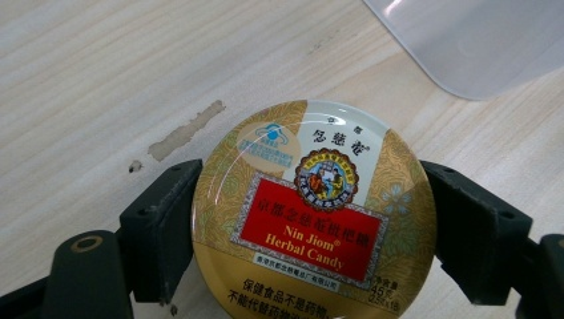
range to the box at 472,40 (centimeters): 14.7
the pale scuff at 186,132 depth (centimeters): 12.8
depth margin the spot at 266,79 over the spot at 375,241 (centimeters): 6.1
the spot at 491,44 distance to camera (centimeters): 14.7
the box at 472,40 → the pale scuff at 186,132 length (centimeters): 15.0
